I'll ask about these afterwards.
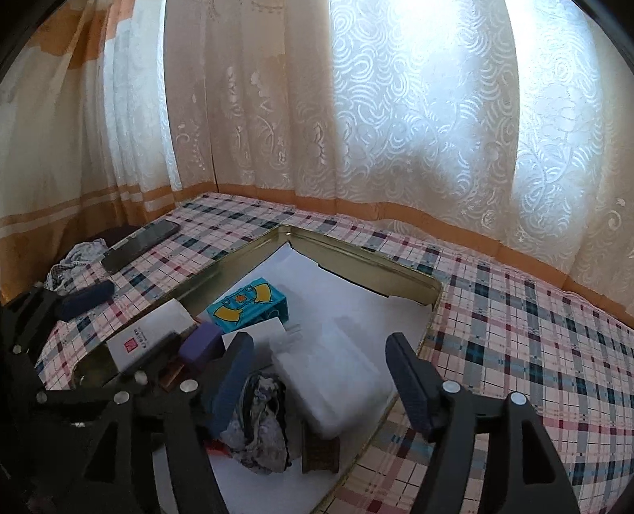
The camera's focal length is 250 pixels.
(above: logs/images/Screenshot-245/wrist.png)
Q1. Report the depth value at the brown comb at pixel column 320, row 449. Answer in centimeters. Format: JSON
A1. {"value_cm": 12.0}

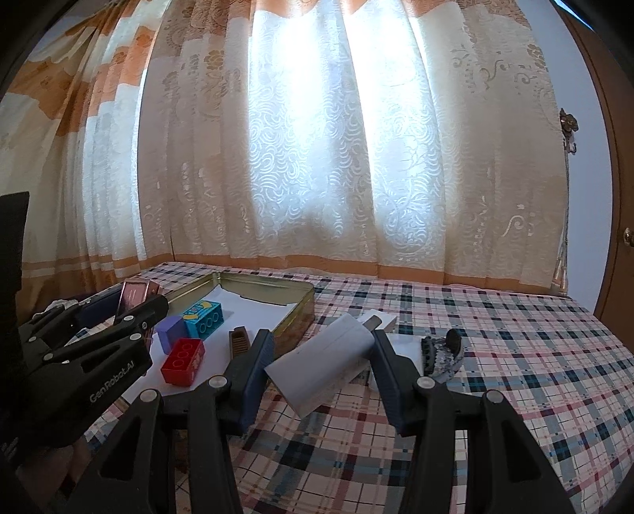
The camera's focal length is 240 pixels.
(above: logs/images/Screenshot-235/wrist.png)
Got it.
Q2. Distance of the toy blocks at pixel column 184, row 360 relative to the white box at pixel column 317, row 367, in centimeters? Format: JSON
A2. {"value_cm": 19.3}

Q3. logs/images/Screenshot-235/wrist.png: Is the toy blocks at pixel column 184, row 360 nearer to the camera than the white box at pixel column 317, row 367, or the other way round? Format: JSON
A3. {"value": "white box"}

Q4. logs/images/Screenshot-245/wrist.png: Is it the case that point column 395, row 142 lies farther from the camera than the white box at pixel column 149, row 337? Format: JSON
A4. {"value": true}

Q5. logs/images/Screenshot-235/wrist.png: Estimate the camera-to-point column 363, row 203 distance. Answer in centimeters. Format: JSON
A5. {"value_cm": 46.1}

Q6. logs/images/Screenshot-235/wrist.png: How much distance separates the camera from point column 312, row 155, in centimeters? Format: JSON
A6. {"value_cm": 48.6}

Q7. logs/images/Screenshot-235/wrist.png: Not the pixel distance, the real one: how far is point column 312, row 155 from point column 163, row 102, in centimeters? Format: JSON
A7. {"value_cm": 51.7}

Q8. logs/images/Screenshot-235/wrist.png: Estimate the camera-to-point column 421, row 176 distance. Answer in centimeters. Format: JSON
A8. {"value_cm": 41.0}

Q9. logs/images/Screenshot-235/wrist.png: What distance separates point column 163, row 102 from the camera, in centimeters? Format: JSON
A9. {"value_cm": 47.9}

